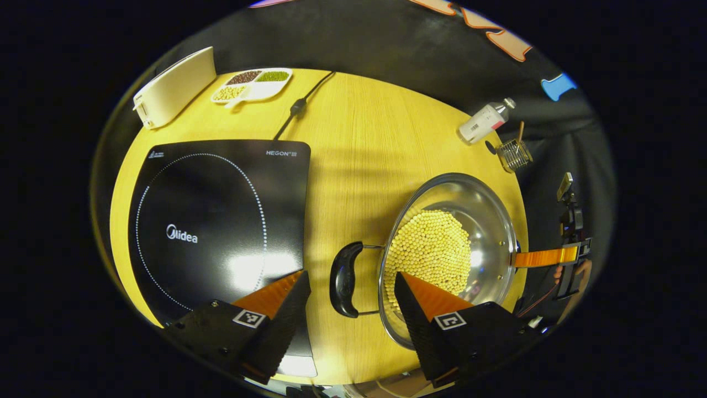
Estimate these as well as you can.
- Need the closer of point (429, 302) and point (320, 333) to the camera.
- Point (429, 302).
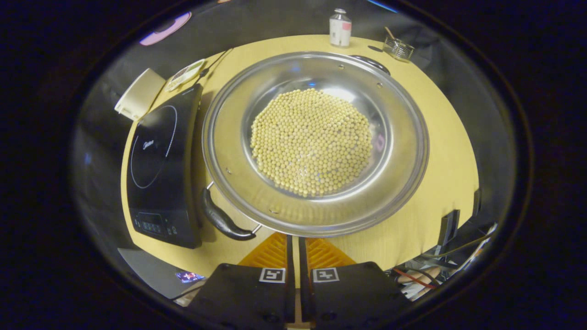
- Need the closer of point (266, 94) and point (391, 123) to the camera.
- Point (391, 123).
